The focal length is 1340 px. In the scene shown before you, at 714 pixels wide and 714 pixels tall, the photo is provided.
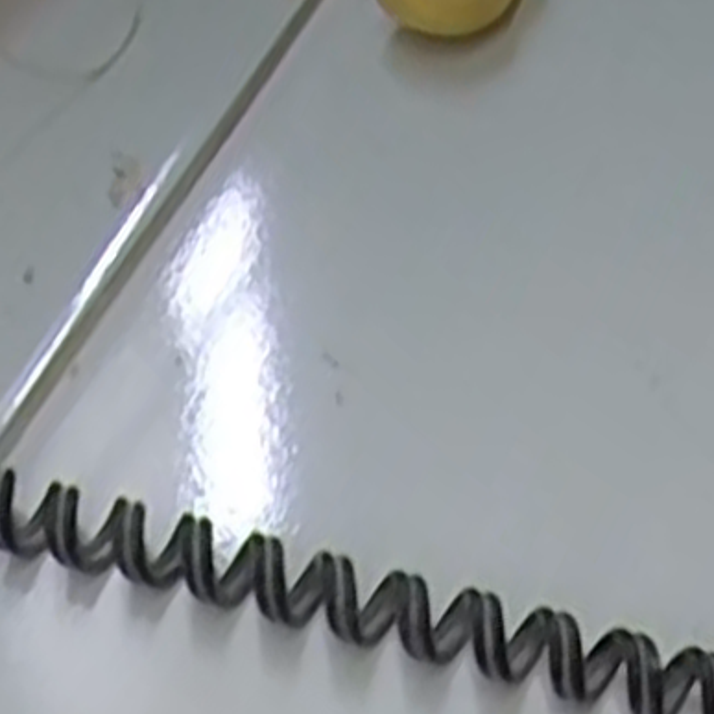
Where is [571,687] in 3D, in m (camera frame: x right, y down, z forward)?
(0.034, 0.053, 0.213)

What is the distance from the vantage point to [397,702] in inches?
8.67

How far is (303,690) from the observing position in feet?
0.726

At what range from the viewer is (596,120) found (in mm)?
586

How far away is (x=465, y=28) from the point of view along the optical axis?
31.4 centimetres

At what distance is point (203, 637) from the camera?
0.739ft

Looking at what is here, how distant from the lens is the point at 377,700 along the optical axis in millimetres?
221

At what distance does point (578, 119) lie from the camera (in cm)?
58.4

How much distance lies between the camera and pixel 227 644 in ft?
0.738

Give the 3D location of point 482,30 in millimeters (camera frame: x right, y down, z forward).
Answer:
(30, -77, 322)

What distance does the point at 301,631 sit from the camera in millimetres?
226

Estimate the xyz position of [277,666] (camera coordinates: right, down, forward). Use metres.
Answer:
(-0.013, 0.052, 0.223)
